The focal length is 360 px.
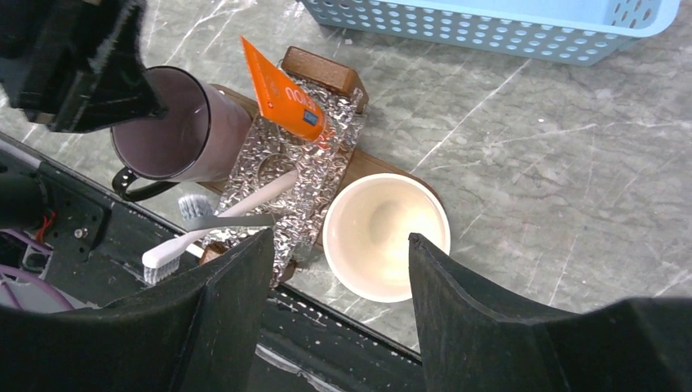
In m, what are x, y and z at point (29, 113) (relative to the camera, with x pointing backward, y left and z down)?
(-0.195, 0.180, -0.045)

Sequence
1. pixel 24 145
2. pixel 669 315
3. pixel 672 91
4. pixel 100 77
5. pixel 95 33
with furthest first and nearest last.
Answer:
pixel 24 145 > pixel 672 91 > pixel 100 77 > pixel 95 33 > pixel 669 315

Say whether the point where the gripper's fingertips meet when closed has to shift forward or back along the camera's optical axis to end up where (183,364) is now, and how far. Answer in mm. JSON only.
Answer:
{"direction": "back", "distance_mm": 77}

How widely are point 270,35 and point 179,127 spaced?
0.141 metres

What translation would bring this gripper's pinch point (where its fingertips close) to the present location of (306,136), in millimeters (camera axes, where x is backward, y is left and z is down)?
(-113, 28, -61)

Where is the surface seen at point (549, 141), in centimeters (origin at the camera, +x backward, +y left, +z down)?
(-32.6, -18.3, -4.9)

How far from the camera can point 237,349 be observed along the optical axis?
105mm

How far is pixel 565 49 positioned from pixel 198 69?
1.193ft

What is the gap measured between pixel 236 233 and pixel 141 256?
7.31 inches

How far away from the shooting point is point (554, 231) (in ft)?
1.065

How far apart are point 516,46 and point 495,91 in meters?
0.042

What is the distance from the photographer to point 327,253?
0.229 m

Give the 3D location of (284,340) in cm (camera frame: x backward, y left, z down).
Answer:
(-36.9, 7.1, 15.2)

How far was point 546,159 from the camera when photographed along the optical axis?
32.7 centimetres

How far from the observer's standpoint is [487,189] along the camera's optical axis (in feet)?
1.102

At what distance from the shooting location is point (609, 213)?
0.317 m

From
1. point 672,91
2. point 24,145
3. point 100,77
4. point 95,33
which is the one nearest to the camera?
point 95,33

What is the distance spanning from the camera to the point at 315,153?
27.8 cm

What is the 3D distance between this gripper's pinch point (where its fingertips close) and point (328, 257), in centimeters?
8.4

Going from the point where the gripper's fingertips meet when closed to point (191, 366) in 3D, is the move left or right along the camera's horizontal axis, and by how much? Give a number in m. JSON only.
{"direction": "left", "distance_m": 0.029}

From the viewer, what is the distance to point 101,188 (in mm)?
417

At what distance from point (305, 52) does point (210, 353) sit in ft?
0.776

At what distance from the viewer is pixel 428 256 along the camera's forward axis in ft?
0.360

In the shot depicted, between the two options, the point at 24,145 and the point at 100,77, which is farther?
the point at 24,145

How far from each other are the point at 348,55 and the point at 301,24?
62 mm

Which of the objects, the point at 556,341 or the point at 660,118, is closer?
the point at 556,341
